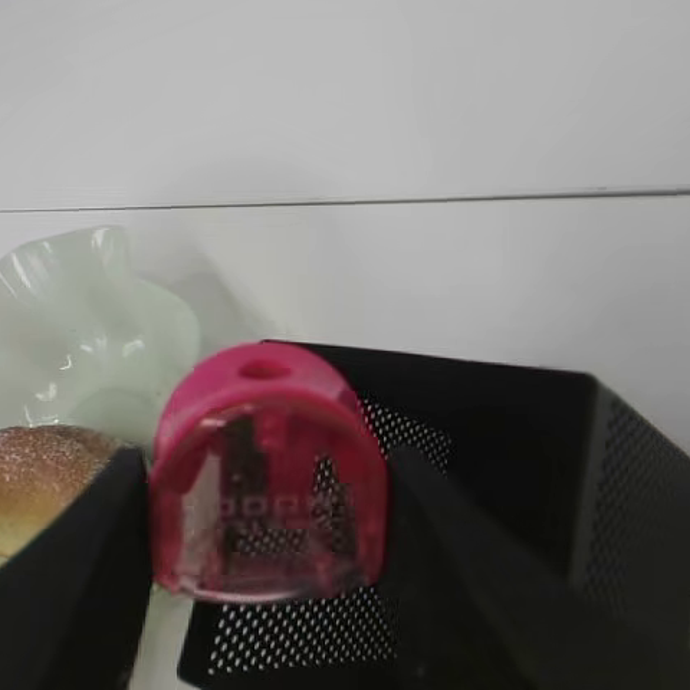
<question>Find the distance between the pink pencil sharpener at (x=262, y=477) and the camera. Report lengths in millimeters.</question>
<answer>Roughly 103 millimeters</answer>
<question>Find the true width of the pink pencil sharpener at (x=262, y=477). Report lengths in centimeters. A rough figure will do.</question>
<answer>Roughly 4 centimeters</answer>
